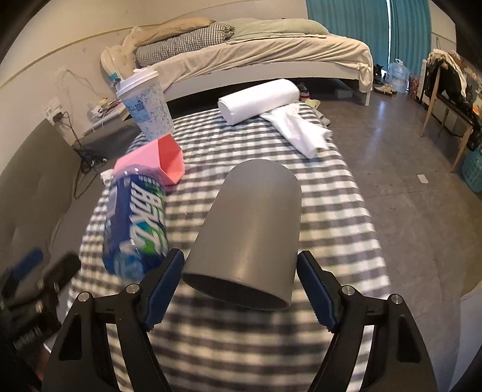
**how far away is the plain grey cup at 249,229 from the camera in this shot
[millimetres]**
102 millimetres

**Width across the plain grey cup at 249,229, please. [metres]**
0.063 metres

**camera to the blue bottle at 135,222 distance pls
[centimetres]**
13.6 centimetres

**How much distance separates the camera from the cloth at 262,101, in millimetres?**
286 millimetres

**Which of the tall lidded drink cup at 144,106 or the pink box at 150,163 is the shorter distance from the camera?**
The pink box

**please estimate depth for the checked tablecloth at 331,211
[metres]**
0.176 metres

